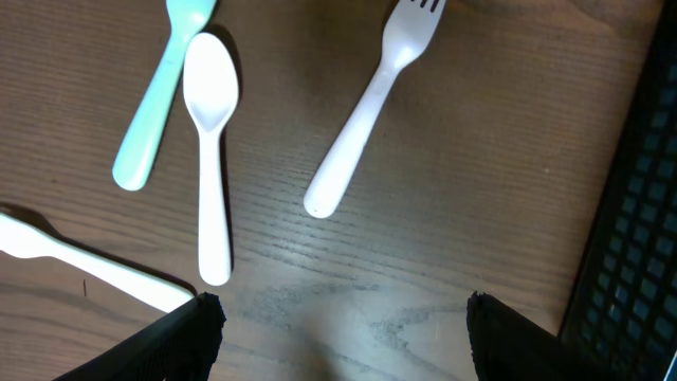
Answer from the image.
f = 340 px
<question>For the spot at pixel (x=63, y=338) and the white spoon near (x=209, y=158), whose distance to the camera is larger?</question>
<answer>the spot at pixel (x=63, y=338)</answer>
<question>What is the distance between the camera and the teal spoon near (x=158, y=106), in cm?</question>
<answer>roughly 20.7 cm</answer>
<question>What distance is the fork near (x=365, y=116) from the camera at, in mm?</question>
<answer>roughly 208 mm</answer>
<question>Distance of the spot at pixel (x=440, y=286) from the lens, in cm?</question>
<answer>roughly 23.9 cm</answer>
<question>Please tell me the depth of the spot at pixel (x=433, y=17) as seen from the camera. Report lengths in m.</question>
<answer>roughly 0.187 m</answer>
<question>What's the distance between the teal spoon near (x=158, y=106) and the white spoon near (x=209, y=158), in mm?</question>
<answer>roughly 43 mm</answer>
